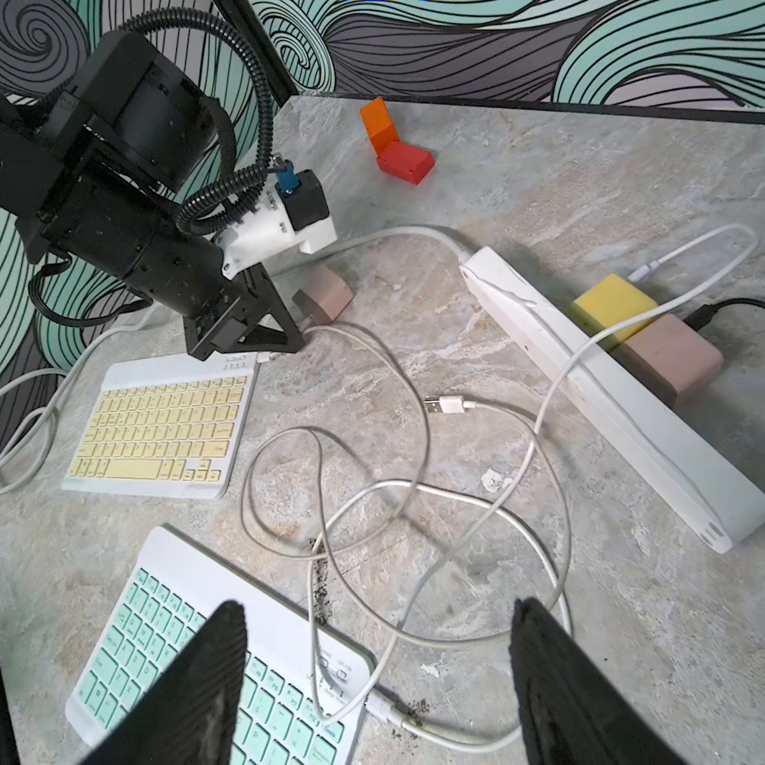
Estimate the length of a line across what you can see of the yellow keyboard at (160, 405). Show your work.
True size ~ 15.5 cm
Edges: (155, 495), (163, 356)
Size in the image = sqrt((163 - 155)**2 + (495 - 356)**2) = 139 px
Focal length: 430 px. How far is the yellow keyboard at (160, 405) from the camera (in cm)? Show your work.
Depth = focal length * true size / size in the image = 430 * 15.5 / 139 = 47.9 cm
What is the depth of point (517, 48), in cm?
42.0
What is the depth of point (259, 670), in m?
0.30
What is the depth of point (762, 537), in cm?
21.6
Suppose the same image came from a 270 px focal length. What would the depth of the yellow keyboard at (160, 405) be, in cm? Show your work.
Depth = focal length * true size / size in the image = 270 * 15.5 / 139 = 30.1 cm
